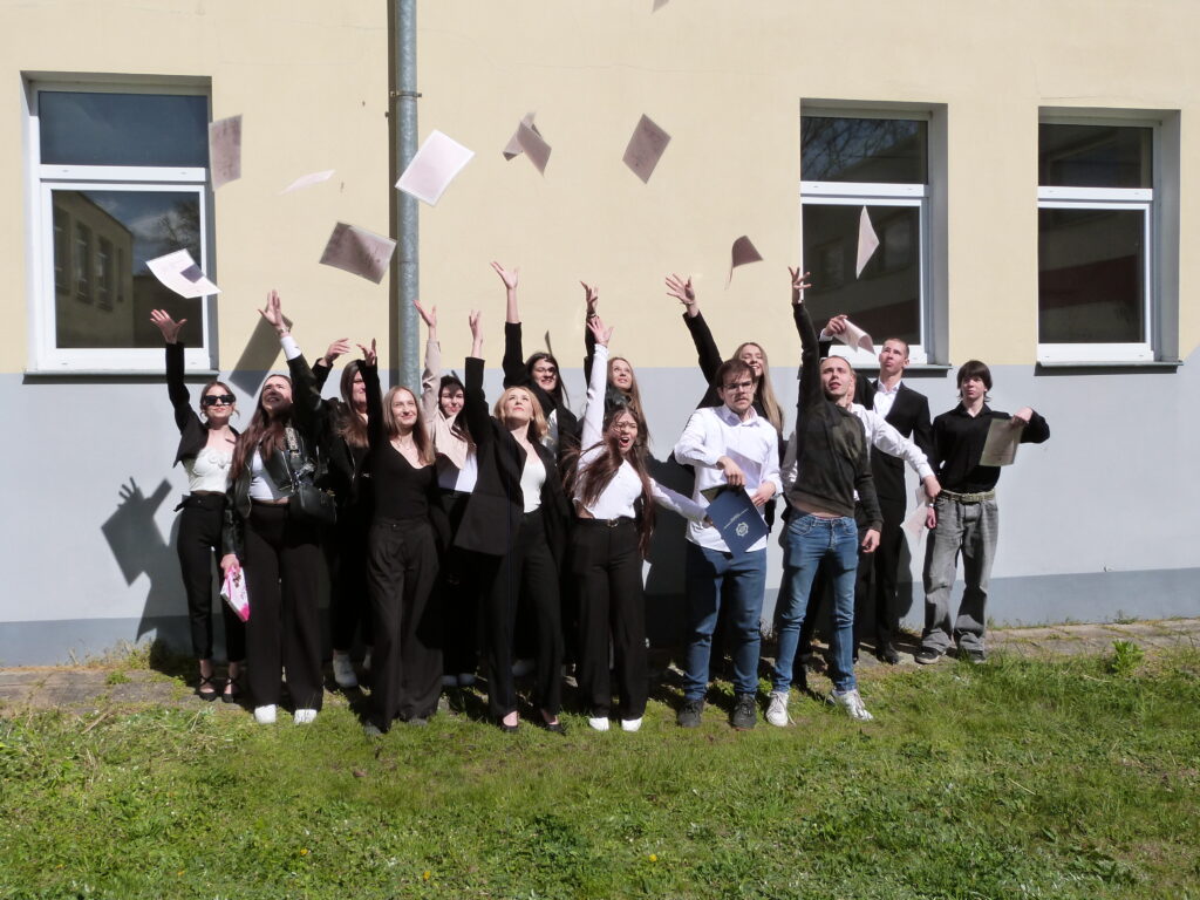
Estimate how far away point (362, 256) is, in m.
5.117
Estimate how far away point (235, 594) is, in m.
5.785
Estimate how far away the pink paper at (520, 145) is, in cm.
620.0
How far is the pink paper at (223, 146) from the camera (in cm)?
510.0
